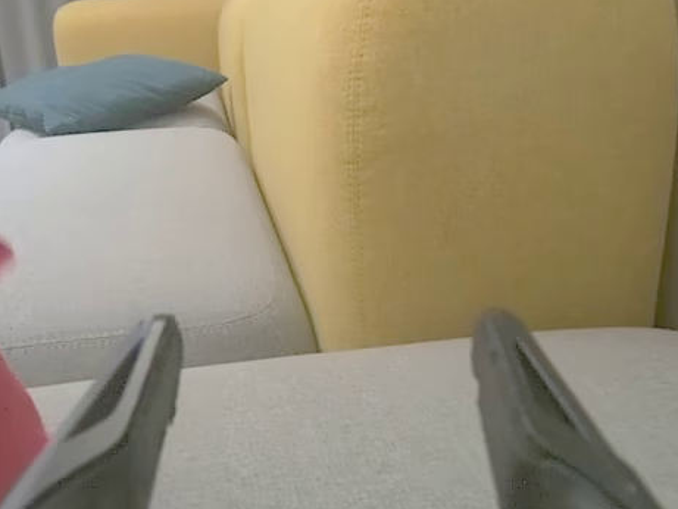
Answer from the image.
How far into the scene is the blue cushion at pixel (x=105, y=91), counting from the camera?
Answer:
169.4cm
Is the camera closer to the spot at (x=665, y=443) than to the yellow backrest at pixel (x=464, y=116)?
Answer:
yes
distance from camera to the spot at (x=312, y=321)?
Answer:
73.5cm
